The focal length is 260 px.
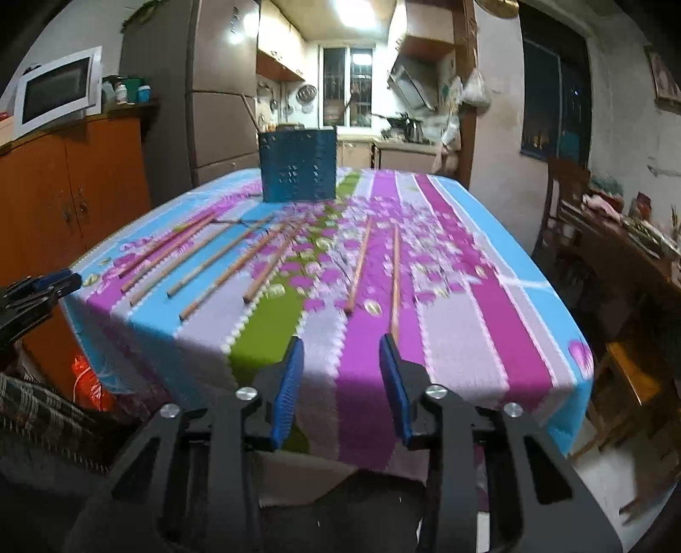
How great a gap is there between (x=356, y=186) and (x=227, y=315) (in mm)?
471

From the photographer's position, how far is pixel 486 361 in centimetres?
16.5

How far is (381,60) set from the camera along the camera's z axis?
2.586 m

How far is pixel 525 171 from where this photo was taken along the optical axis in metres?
1.318

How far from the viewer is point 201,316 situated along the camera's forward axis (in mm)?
203

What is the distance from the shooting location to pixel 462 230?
0.376 m

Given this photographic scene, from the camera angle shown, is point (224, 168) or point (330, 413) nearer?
point (330, 413)

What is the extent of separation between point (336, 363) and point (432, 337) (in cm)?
7.6

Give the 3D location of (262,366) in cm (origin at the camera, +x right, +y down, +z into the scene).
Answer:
(-5.5, 5.8, 16.9)

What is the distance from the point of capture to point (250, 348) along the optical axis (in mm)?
177

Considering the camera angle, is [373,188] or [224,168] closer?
[373,188]

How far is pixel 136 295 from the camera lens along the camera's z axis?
0.727 feet

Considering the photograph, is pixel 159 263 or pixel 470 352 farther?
pixel 159 263

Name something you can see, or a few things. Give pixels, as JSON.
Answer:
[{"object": "microwave", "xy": [55, 92]}, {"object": "wooden side table", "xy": [630, 247]}]

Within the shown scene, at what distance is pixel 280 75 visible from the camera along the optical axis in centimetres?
232.7

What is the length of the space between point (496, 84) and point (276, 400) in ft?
6.058

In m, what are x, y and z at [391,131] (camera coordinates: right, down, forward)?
(0.445, -1.346, 2.041)

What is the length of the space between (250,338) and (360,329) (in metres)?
0.084
